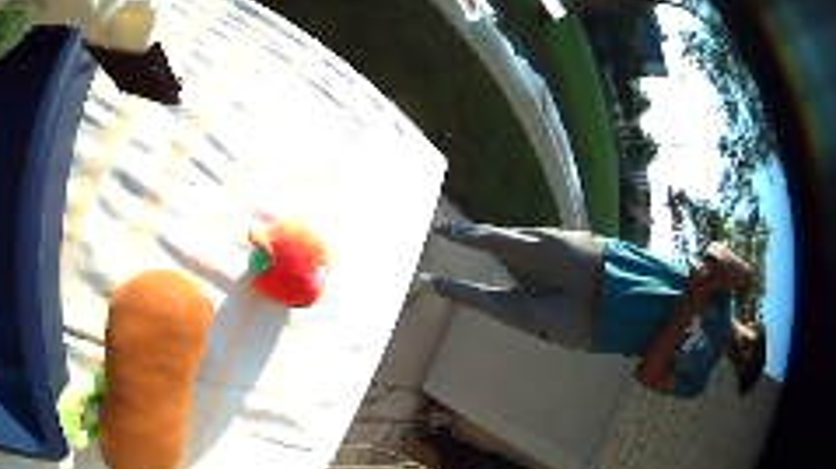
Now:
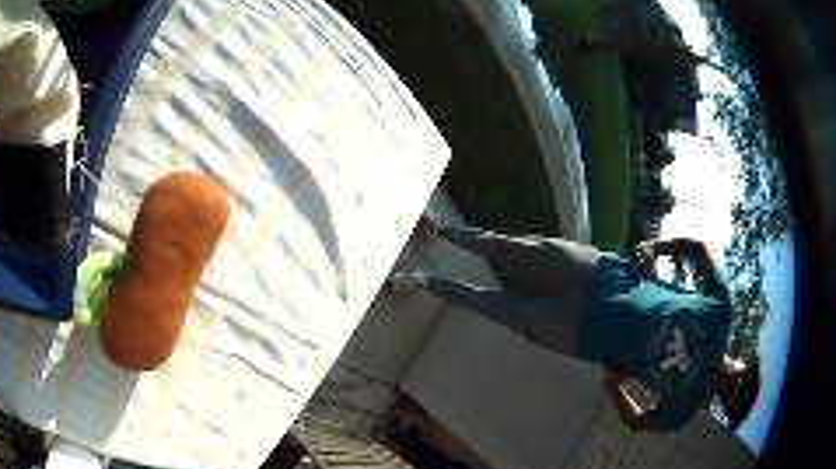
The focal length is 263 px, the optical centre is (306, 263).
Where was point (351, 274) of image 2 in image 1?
[359, 327]
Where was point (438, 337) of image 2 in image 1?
[452, 335]
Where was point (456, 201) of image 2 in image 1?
[447, 195]
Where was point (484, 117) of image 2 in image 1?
[461, 105]
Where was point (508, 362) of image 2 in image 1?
[527, 349]
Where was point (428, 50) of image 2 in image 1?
[394, 47]
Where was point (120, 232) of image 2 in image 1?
[97, 338]
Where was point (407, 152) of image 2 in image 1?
[402, 174]
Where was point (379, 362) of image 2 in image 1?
[398, 369]
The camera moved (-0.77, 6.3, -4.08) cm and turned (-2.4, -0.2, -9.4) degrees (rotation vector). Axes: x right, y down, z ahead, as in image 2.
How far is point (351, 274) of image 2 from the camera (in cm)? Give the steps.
Same point in image 1: (359, 327)
Lens distortion: small
Corrected for the turn = (359, 327) rotated by (2.4, 0.2, 9.4) degrees = (349, 323)
Parallax in y = 323 - 274 = 49 px
Pixels from centre = 323 - 263 = 60 px
Depth = (focal length * move down - pixels from centre * move ahead) / parallax = (263 * 6.3 - 60 * (-4.08)) / 49 = (1656.9 - (-244.8)) / 49 = 1901.7 / 49 = 38.8 cm
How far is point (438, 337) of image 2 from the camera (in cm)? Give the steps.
Same point in image 1: (452, 335)
Lens distortion: too large to triangulate
Depth by eye ~ 170.4 cm
